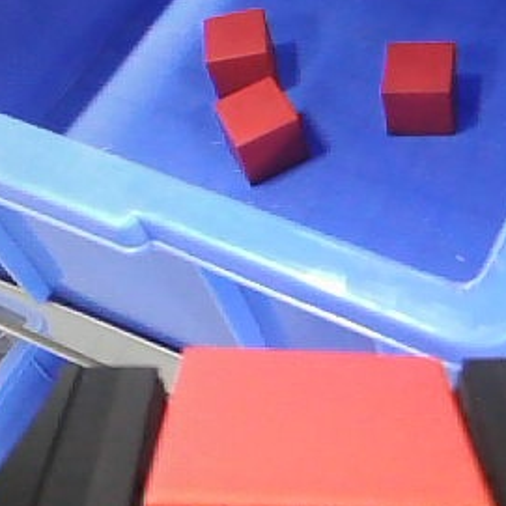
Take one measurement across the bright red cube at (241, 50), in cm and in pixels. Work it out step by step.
Actual size ≈ 3.7 cm
Edges: (207, 59), (272, 43)
Size in pixels = √((272 - 207)² + (59 - 43)²) = 67 px
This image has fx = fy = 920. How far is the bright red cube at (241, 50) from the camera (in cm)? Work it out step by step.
Depth = focal length × actual size / size in pixels = 920 × 3.7 / 67 = 50.8 cm
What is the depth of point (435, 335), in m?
0.233
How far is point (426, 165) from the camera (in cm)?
47.7
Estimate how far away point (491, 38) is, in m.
0.525
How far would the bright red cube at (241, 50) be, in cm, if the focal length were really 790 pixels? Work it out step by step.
Depth = focal length × actual size / size in pixels = 790 × 3.7 / 67 = 43.6 cm
